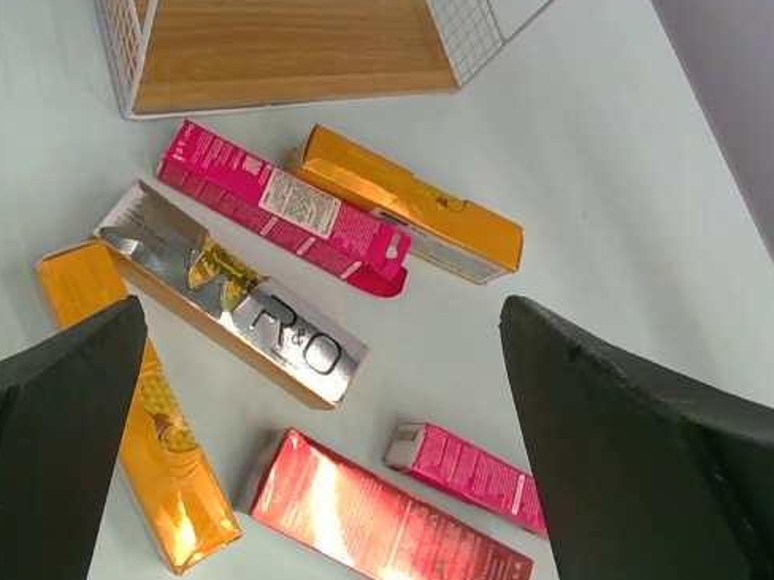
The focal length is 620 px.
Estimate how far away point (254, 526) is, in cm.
38.8
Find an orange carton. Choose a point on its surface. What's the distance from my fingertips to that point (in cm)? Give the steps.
Where the fingertips would meet: pixel (319, 314), depth ~ 14.9 cm
Orange carton: pixel (457, 235), depth ~ 46.3 cm
Ahead = object depth - fingertip depth = 46.3 - 14.9 = 31.4 cm
Right of the fingertips ~ 9.9 cm
Down from the fingertips ~ -2.2 cm
Straight-line distance = sqrt(ahead**2 + right**2 + down**2) = sqrt(31.4**2 + 9.9**2 + (-2.2)**2) = 33.0 cm
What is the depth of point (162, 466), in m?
0.33
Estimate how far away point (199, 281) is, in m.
0.38
